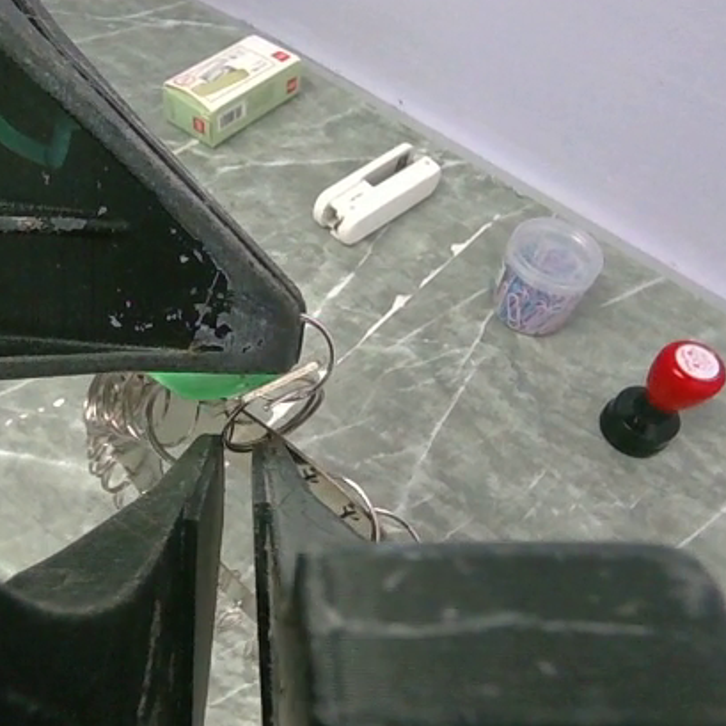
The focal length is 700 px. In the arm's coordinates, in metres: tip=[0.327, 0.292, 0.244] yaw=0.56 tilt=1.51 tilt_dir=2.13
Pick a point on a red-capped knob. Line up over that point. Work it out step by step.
Red-capped knob: pixel (687, 371)
Where the gripper would land: (250, 444)
Offset right in the image ≈ 0.238 m
Offset up in the image ≈ 0.142 m
Image right, in the arm's axes = (cos(yaw), sin(yaw)) = (cos(0.56), sin(0.56)) = (0.847, 0.531)
Image up, in the arm's axes = (-sin(yaw), cos(yaw)) = (-0.531, 0.847)
Move = offset right × image right + offset up × image up = 0.238 × (0.847, 0.531) + 0.142 × (-0.531, 0.847) = (0.126, 0.247) m
Target = tip + move = (0.327, 0.292) + (0.126, 0.247) = (0.453, 0.539) m
Length of the move = √(0.126² + 0.247²) = 0.277 m
Lined up before moving (within 0.02 m)? 0.277 ≥ 0.02, so no
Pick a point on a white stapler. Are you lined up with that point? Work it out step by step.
White stapler: pixel (361, 203)
Where the gripper would land: (250, 444)
Offset right in the image ≈ 0.081 m
Offset up in the image ≈ 0.312 m
Image right, in the arm's axes = (cos(yaw), sin(yaw)) = (cos(0.56), sin(0.56)) = (0.847, 0.531)
Image up, in the arm's axes = (-sin(yaw), cos(yaw)) = (-0.531, 0.847)
Move = offset right × image right + offset up × image up = 0.081 × (0.847, 0.531) + 0.312 × (-0.531, 0.847) = (-0.097, 0.307) m
Target = tip + move = (0.327, 0.292) + (-0.097, 0.307) = (0.230, 0.599) m
Length of the move = √((-0.097)² + 0.307²) = 0.322 m
Lined up (within 0.02 m)? 0.322 ≥ 0.02, so no
